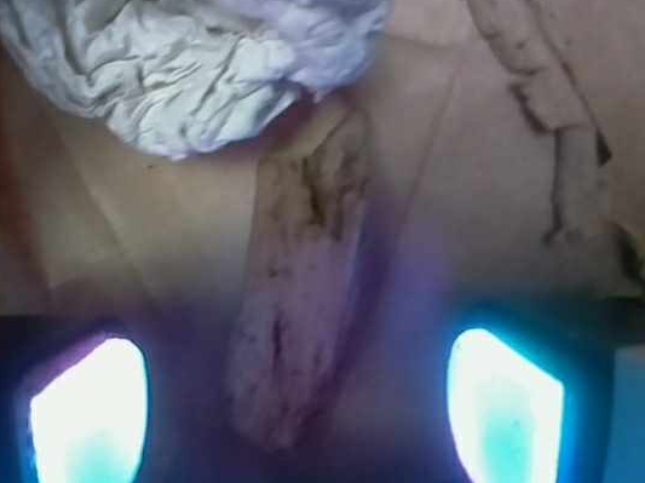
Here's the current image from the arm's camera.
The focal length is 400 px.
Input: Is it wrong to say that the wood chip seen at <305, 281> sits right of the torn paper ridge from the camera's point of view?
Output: Yes
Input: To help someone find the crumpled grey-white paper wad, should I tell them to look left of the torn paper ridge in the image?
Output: Yes
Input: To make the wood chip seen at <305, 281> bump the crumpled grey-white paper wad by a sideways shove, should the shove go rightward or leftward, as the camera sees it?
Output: Leftward
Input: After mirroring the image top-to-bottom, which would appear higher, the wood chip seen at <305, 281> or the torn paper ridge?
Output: The wood chip
